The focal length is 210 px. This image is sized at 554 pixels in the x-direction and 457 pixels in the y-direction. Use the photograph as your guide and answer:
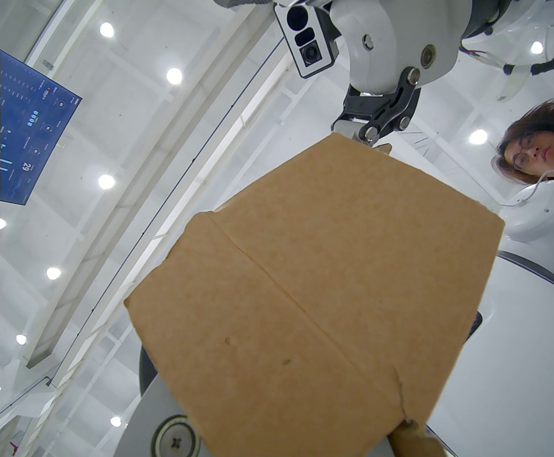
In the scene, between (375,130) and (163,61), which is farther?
(163,61)

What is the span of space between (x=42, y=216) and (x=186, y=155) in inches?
111.34

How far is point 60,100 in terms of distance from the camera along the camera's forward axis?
159.2 cm

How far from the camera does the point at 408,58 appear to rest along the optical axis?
10.0 cm

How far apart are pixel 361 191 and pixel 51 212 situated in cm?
510.2

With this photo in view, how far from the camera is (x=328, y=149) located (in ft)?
0.287

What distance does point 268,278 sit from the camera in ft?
0.212

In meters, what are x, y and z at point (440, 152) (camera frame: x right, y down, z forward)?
(2.894, -1.154, 3.126)

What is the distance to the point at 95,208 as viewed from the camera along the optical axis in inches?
138.84

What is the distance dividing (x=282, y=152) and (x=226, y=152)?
91.8cm

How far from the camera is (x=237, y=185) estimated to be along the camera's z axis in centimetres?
361.4

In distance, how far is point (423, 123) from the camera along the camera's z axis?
10.034 feet

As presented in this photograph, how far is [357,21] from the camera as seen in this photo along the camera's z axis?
98 millimetres

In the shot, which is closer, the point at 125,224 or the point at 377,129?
the point at 377,129

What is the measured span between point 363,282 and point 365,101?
0.125 meters

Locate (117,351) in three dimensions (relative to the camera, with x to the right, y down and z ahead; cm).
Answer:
(-290.2, 256.2, 402.8)

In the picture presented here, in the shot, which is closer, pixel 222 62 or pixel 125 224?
pixel 222 62

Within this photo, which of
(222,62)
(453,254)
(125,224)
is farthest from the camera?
(125,224)

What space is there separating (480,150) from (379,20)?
14.960 ft

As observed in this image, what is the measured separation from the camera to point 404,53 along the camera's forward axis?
0.321 ft

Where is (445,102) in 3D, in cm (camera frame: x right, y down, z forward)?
(290.9, -191.8, 298.5)

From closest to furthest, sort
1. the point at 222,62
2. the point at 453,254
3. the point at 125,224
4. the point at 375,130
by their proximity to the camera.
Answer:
the point at 453,254 < the point at 375,130 < the point at 222,62 < the point at 125,224

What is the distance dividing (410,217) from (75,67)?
486.7 cm
